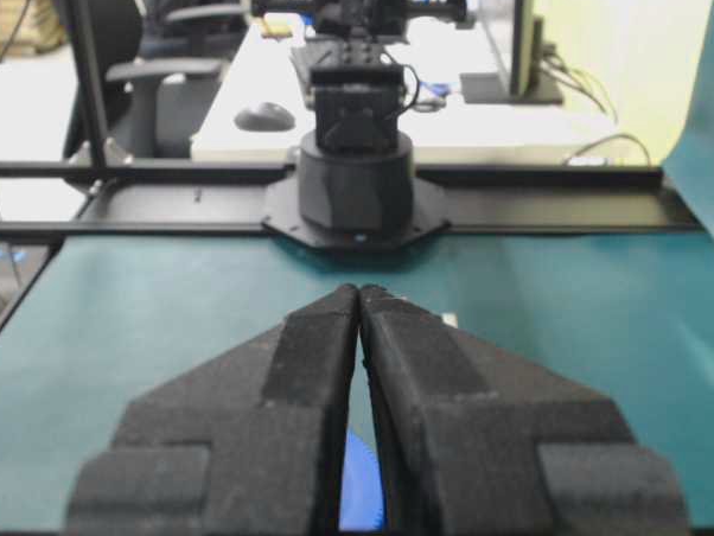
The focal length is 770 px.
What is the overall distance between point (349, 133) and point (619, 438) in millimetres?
582

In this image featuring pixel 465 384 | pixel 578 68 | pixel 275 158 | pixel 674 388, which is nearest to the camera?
pixel 465 384

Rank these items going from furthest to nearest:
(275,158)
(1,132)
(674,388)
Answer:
(1,132)
(275,158)
(674,388)

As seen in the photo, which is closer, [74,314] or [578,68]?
[74,314]

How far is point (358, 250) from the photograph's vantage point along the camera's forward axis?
69.9 centimetres

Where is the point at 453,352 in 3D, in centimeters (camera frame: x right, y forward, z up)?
(1.4, 11.2, -1.2)

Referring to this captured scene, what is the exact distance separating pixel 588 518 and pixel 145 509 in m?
0.045

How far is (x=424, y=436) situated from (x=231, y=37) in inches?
94.25

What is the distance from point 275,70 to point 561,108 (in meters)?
0.477

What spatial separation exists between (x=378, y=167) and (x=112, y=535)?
0.602 meters

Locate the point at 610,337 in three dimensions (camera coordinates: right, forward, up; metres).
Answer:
(0.199, 0.606, -0.055)

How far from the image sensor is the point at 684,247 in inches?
29.25

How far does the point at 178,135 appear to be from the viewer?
156.2cm

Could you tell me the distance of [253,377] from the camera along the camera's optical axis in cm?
10.4

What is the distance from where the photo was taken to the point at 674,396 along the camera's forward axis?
0.541 metres

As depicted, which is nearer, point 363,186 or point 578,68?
point 363,186

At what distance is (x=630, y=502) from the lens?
0.253ft

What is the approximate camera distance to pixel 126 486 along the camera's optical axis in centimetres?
7.8

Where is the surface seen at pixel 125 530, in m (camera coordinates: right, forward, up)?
(-0.023, 0.077, -0.026)

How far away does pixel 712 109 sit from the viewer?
0.717 meters

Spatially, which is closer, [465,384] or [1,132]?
[465,384]

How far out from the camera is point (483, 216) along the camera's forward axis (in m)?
0.780

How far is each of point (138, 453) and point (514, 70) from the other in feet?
3.551
